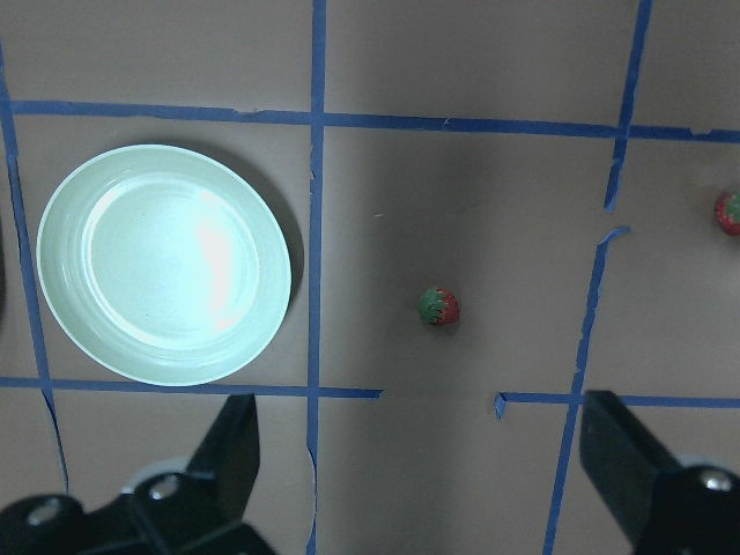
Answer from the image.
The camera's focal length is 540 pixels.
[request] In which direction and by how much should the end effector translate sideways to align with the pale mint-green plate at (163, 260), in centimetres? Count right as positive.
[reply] -19.4
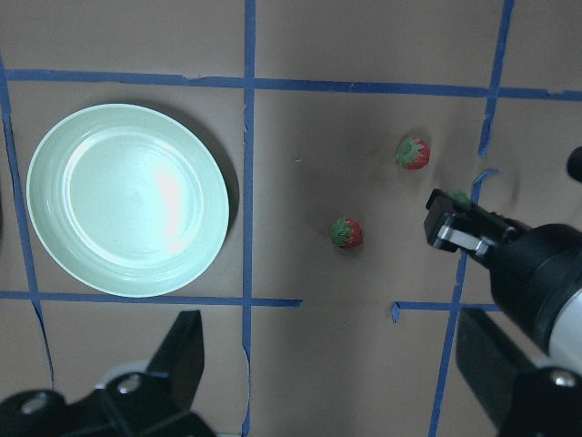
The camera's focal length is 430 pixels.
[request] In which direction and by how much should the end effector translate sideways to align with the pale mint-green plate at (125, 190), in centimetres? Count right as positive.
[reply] -19.4
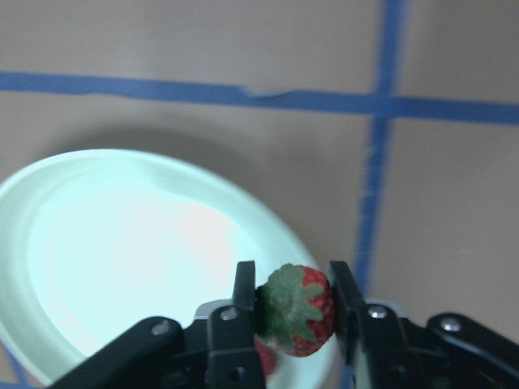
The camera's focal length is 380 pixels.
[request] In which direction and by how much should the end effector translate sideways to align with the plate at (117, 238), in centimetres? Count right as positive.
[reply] -9.7
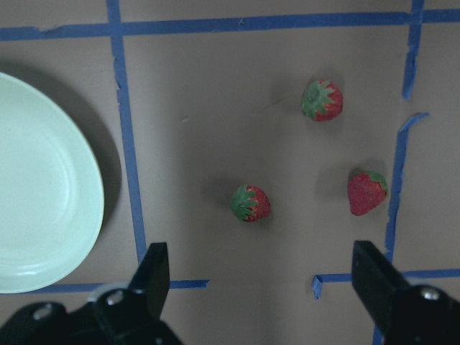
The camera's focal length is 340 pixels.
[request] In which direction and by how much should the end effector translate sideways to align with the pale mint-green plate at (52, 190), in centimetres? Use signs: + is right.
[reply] -17.6
